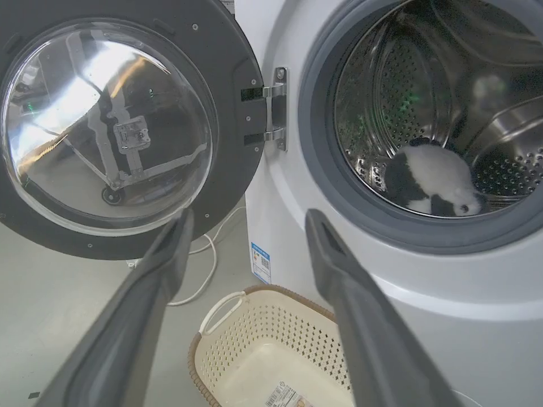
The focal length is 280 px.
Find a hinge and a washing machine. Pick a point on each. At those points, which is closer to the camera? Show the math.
Hinge: pixel (275, 92), depth ≈ 45.8 cm
Washing machine: pixel (132, 109), depth ≈ 36.2 cm
Depths: 36.2 < 45.8
Closer to the camera: washing machine
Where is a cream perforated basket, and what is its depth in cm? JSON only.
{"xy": [264, 352], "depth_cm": 60.1}
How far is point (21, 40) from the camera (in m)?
0.330
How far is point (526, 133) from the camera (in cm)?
50.6
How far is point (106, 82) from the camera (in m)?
0.349
